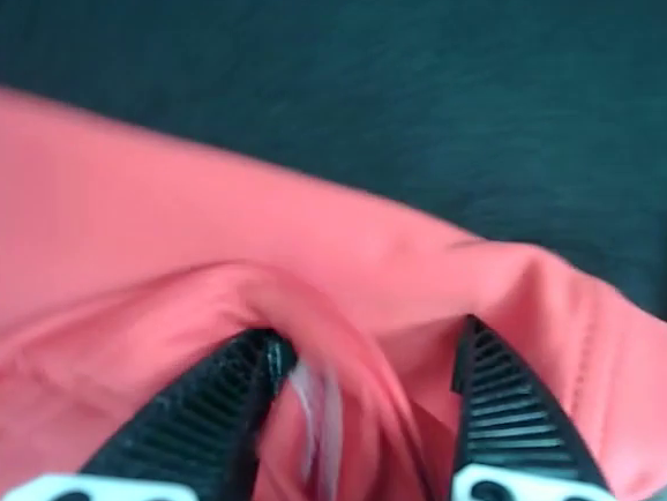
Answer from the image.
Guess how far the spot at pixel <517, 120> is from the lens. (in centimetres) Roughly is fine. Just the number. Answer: 14
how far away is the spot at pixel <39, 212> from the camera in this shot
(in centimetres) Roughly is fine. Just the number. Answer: 12
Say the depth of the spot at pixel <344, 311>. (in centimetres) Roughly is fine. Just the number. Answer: 13
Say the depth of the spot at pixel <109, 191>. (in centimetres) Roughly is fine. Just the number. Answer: 12
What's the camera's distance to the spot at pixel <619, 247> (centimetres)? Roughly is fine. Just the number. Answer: 14
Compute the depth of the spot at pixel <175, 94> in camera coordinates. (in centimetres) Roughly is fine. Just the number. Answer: 13
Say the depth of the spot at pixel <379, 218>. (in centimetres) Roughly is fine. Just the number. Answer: 13
